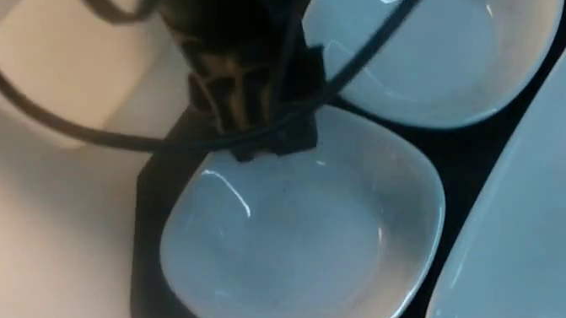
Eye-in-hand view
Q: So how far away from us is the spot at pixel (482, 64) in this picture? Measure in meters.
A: Around 0.403 m.
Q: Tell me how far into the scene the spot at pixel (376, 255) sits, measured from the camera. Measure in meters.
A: That's 0.371 m.
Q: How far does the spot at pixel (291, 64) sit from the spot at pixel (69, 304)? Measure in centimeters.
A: My estimate is 18.4 cm.
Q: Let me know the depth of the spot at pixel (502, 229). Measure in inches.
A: Roughly 14.2 in from the viewpoint.
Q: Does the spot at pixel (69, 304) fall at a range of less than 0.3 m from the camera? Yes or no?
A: No
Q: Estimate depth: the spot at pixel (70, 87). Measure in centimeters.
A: Depth: 47.4 cm.
